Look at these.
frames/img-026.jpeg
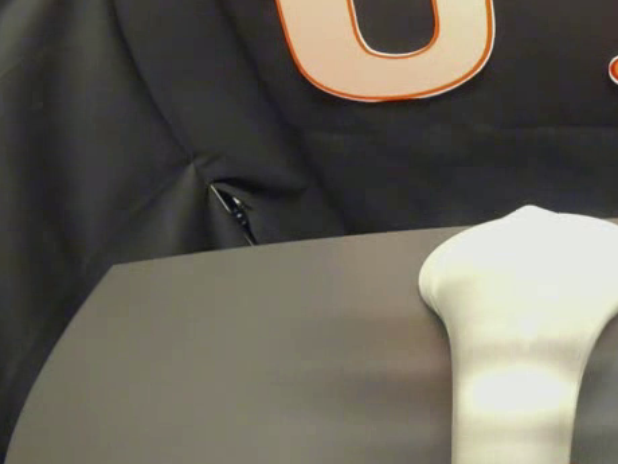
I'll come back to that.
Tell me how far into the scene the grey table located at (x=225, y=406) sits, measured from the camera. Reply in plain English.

Roughly 8.3 inches from the viewpoint.

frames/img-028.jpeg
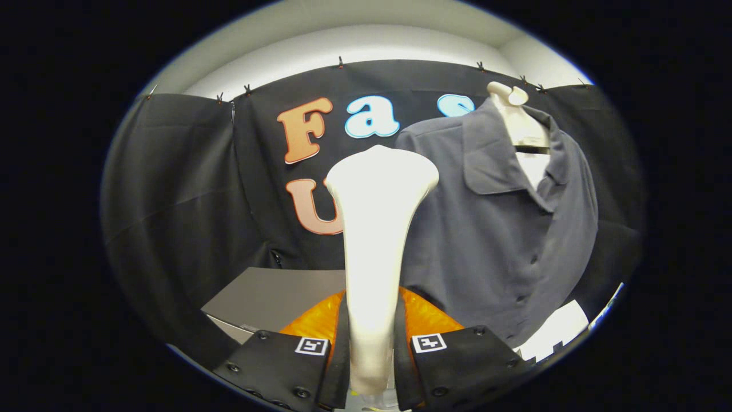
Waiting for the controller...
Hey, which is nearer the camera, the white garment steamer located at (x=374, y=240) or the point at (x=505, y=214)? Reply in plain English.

Pretty sure it's the white garment steamer located at (x=374, y=240).

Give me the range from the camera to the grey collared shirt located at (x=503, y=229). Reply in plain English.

Maybe 8.3 inches.

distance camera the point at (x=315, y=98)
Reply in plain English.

It's about 28.7 inches away.

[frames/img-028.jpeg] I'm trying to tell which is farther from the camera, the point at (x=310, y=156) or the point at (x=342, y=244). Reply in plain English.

I think the point at (x=342, y=244).

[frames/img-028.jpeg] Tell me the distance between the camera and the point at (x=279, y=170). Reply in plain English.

About 32.6 inches.

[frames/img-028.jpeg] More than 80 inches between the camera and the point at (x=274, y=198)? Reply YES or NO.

NO

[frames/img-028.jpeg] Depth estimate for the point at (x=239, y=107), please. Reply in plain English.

It's 26.1 inches away.

